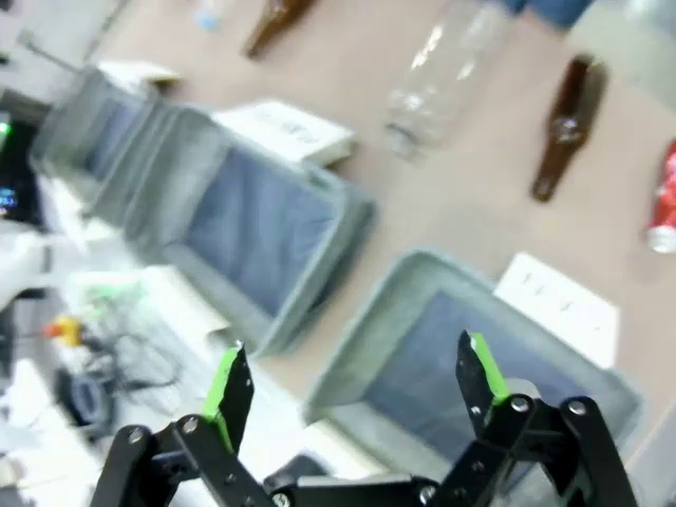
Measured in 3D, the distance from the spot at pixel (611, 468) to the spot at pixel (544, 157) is thirty-eight centimetres.
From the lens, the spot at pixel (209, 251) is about fifty centimetres away.
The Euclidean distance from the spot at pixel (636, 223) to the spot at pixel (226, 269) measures forty-nine centimetres.
